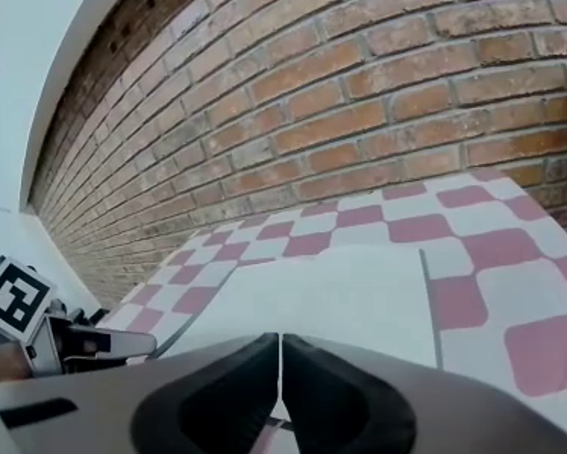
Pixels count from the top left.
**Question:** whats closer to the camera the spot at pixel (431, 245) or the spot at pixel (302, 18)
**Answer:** The spot at pixel (431, 245).

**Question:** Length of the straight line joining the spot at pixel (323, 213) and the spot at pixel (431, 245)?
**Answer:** 23.4 centimetres.

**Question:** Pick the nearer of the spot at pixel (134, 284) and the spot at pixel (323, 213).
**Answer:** The spot at pixel (323, 213).

